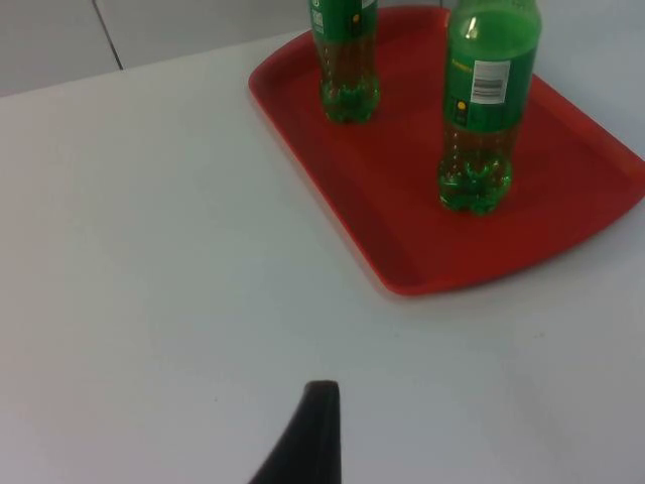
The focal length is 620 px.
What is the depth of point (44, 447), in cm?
43.4
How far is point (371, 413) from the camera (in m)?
0.428
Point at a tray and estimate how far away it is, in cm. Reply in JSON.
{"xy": [576, 180], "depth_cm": 54.8}
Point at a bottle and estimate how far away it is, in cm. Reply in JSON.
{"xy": [494, 34], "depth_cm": 40.5}
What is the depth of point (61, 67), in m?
0.705
